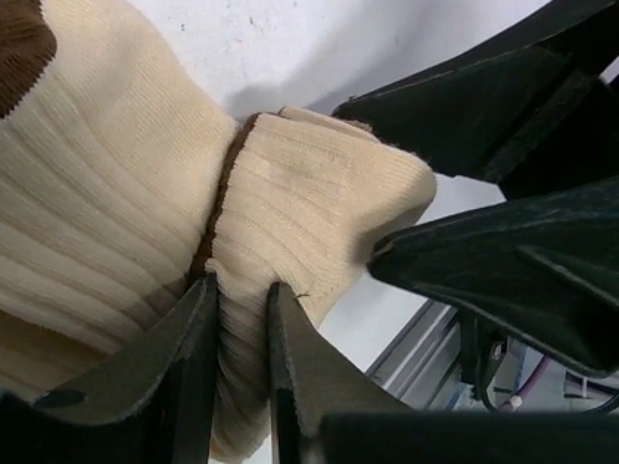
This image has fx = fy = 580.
Question: In this wrist-cam shot, is the beige fabric at pixel (67, 217) right of the fingers?
Answer: No.

